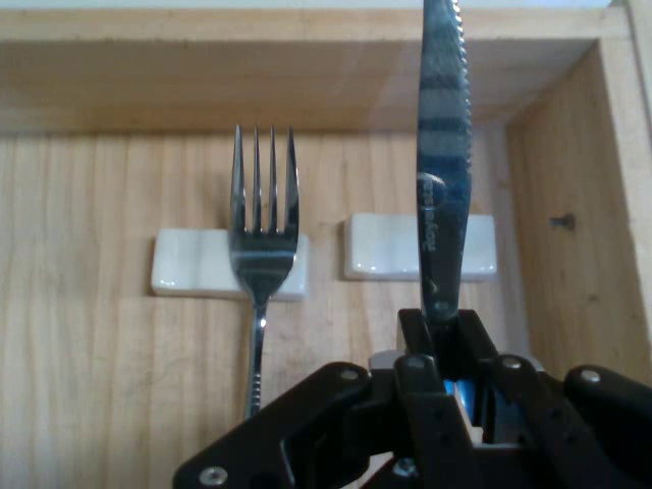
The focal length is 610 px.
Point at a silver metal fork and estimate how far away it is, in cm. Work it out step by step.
Location: (262, 250)
Edges: (233, 271), (289, 274)
Apparent size = √((289 − 233)² + (274 − 271)²) = 56 px
Physical size ≈ 2.7 cm
Depth = focal length × physical size ÷ apparent size = 610 × 2.7 ÷ 56 = 29.4 cm
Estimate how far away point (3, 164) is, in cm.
32.1
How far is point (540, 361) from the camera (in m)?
0.31
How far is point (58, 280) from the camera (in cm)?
30.7
